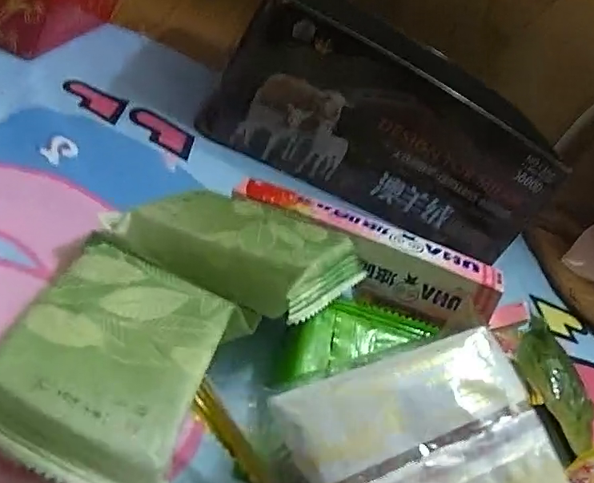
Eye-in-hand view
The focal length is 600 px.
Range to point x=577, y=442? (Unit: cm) 24.6
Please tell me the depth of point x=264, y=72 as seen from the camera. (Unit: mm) 294
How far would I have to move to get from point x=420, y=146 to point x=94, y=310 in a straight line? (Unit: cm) 21.0
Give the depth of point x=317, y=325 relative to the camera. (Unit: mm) 203
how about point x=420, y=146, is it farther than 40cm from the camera No
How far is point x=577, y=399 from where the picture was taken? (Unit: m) 0.269
